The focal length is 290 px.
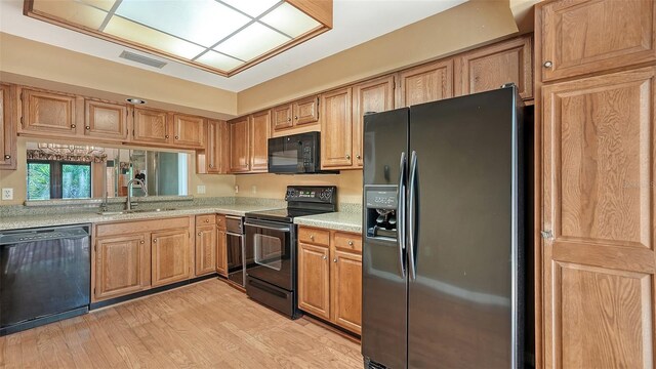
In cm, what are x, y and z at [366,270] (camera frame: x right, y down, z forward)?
(25, 56, 188)

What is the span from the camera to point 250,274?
9.74 ft

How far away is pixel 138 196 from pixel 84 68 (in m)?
1.51

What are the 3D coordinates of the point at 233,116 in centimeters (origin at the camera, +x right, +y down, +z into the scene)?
(-126, -91, 382)

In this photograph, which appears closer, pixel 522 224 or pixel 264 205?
pixel 522 224

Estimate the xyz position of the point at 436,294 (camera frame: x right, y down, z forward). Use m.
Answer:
(0.59, 0.60, 1.57)

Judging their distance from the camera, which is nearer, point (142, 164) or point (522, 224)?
point (522, 224)

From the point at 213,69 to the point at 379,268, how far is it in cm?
245

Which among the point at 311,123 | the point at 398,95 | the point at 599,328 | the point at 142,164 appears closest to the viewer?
the point at 599,328

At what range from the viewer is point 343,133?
8.73 ft

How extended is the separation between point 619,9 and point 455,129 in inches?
30.7

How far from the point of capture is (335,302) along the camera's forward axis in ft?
7.56

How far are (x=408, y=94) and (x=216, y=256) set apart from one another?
9.62 ft

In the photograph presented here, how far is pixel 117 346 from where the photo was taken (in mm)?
2170

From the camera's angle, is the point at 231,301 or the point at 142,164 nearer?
the point at 231,301

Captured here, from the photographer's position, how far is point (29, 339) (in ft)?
7.40

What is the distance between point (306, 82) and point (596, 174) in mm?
2391

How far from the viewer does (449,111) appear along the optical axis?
1.52m

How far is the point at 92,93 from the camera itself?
9.18ft

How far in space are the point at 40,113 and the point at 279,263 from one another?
2.59 metres

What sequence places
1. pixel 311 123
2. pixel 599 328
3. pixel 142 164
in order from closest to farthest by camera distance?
pixel 599 328 < pixel 311 123 < pixel 142 164

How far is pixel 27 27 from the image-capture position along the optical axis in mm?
2172

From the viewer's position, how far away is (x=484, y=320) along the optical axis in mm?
1415
